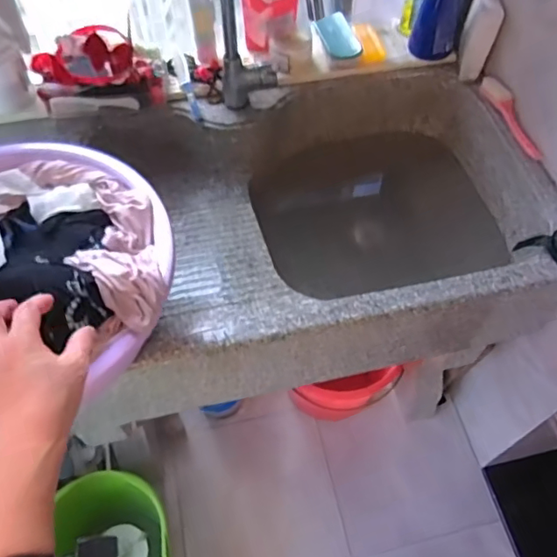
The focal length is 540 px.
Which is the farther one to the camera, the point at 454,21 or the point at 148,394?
the point at 454,21

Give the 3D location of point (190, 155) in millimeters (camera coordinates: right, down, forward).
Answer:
(-179, -251, 1111)

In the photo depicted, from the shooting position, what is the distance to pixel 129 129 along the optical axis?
107.1 cm

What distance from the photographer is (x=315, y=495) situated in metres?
1.42

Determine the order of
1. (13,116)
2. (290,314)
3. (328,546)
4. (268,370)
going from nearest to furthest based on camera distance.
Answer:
(290,314) → (268,370) → (13,116) → (328,546)

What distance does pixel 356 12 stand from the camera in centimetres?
139.4

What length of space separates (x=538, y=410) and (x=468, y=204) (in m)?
0.45

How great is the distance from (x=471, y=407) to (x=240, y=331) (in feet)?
3.20

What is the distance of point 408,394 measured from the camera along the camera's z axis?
1560mm

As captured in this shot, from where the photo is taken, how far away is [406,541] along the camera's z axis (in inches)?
54.10

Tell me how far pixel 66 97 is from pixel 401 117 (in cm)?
69.0

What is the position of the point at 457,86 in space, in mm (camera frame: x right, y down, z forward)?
(363, -389, 1086)

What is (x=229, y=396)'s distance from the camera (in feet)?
3.12

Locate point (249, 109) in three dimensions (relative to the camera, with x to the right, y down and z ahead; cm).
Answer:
(-5.5, -31.7, 101.6)

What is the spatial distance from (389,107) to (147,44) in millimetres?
520

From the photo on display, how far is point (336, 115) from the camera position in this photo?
3.710 feet

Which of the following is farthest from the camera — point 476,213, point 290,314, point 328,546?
point 328,546

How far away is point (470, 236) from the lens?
1118 mm

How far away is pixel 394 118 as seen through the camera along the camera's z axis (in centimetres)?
120.6

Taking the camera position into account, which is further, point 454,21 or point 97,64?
point 454,21

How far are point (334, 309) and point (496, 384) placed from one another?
709mm

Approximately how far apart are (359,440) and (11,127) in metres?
1.14

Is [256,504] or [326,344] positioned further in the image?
[256,504]
